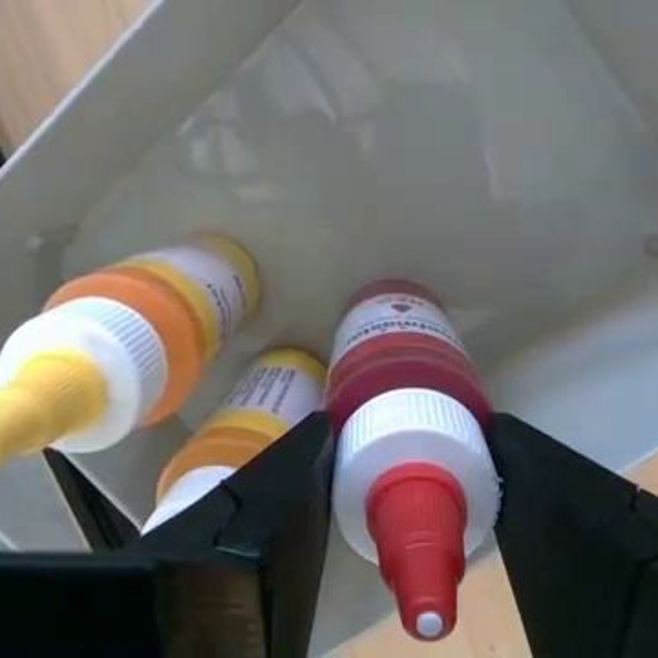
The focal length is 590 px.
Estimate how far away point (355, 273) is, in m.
0.194
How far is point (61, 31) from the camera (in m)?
0.181
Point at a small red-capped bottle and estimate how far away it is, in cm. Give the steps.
Location: (413, 496)
Edge pixels: (336, 465), (488, 456)
Size in the image = √((488 - 336)² + (465 - 456)²) = 152 px
Actual size ≈ 2.3 cm
Depth = focal length · actual size / size in the image = 590 · 2.3 / 152 = 8.9 cm
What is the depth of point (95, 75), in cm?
13.0
